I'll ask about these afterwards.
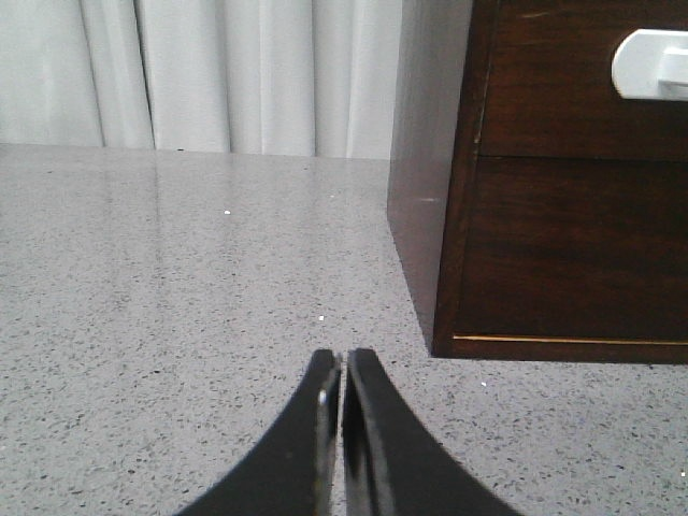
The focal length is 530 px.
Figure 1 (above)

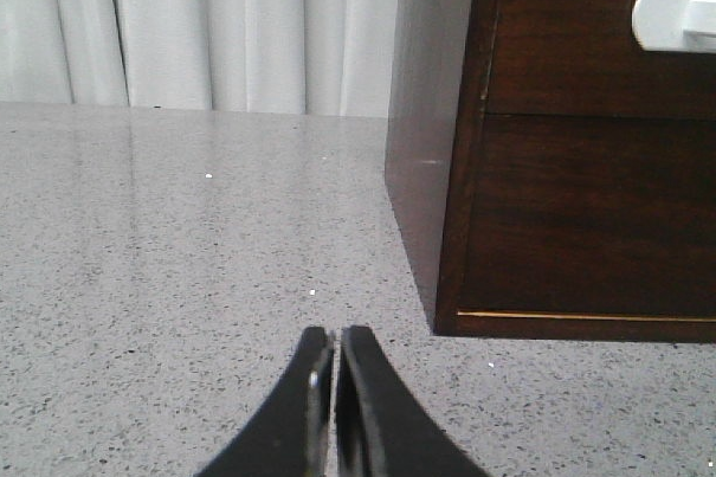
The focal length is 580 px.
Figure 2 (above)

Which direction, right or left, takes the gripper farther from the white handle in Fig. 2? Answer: left
